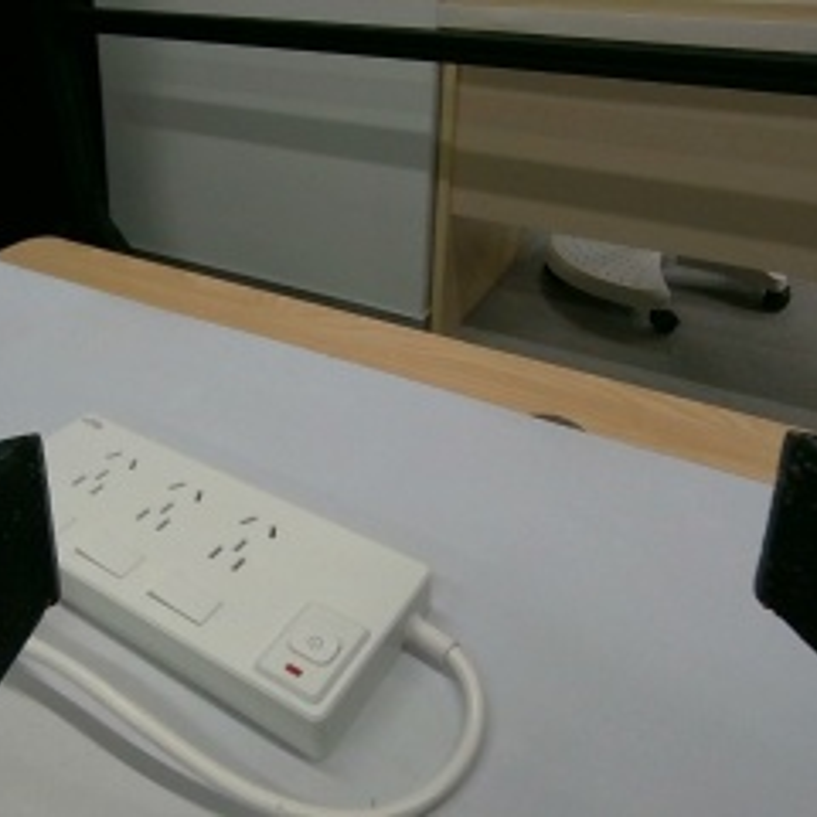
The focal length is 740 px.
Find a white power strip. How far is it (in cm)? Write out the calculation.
Pixel: (222, 580)
Edge pixels: (151, 656), (255, 489)
Apparent size = √((255 − 151)² + (656 − 489)²) = 197 px
True size ≈ 8.8 cm
Distance = focal length × true size ÷ apparent size = 740 × 8.8 ÷ 197 = 33.1 cm
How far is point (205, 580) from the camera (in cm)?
30.6
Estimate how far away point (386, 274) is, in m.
1.68
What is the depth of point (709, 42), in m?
1.20
